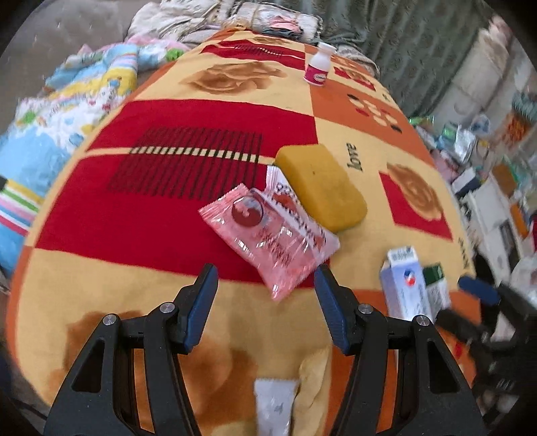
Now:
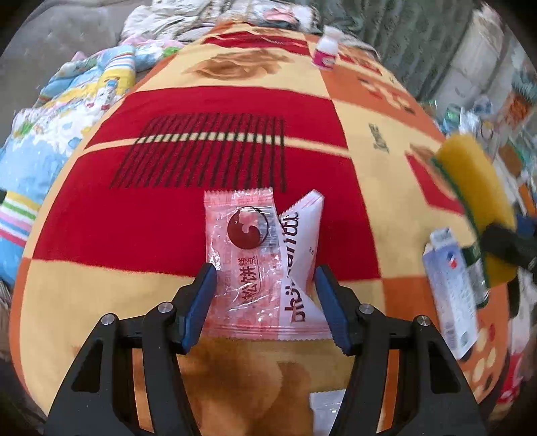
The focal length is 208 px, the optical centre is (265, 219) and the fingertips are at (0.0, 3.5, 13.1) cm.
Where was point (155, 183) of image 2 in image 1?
[145, 191]
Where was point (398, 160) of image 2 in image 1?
[371, 178]
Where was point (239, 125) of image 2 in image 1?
[221, 141]
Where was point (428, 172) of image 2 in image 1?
[401, 191]
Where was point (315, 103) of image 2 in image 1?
[297, 121]
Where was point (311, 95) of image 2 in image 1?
[295, 112]
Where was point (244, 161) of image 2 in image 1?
[220, 177]
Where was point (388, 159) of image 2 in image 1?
[360, 177]
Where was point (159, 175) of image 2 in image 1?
[149, 185]
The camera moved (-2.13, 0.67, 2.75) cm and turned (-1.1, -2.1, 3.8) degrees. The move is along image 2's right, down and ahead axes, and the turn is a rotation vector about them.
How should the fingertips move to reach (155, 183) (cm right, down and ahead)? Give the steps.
Same point in image 1: (145, 191)
Lens distortion: too large to triangulate
Estimated depth ≈ 15.0 cm
Right of the camera ≈ -9.0 cm
Down from the camera ≈ -2.9 cm
Offset = (right, down, depth) − fingertips = (-9.0, -2.9, 15.0) − (0.0, 3.5, 13.1) = (-9.0, -6.4, 1.9) cm
If I closed now, would that point be between the fingertips? no
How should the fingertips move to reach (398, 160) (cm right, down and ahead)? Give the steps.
Same point in image 1: (371, 178)
Lens distortion: too large to triangulate
Estimated depth ≈ 21.6 cm
Right of the camera ≈ 16.9 cm
Down from the camera ≈ -7.5 cm
Offset = (right, down, depth) − fingertips = (16.9, -7.5, 21.6) − (0.0, 3.5, 13.1) = (16.9, -11.0, 8.5) cm
If I closed now, would that point be between the fingertips? no
